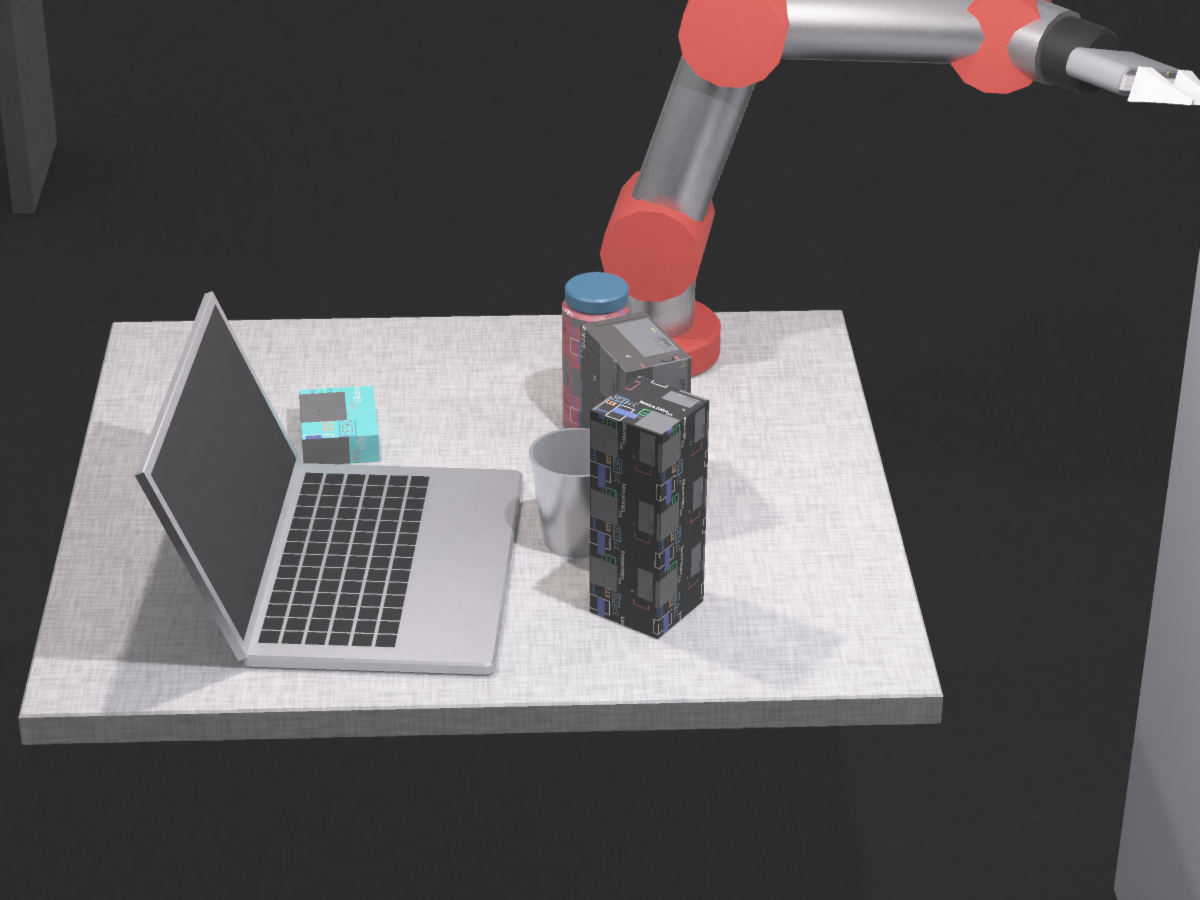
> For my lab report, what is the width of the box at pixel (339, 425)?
Around 7cm
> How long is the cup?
Around 11cm
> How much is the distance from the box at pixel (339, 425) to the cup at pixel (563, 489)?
Around 28cm
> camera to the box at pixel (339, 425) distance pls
Around 241cm
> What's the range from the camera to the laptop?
Around 229cm
